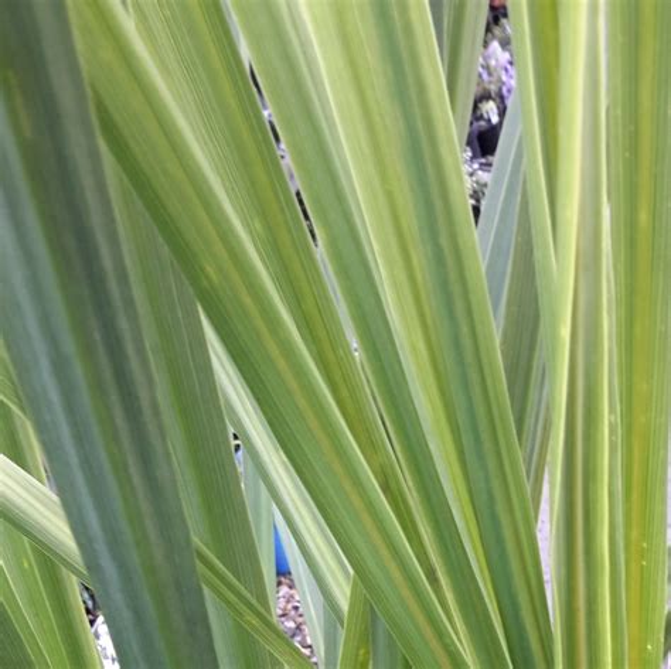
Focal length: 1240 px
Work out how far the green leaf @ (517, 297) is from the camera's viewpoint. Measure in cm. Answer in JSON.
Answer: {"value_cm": 70.5}
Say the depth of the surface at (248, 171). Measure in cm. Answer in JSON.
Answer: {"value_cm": 61.2}
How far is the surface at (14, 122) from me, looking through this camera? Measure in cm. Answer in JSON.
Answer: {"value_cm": 51.4}
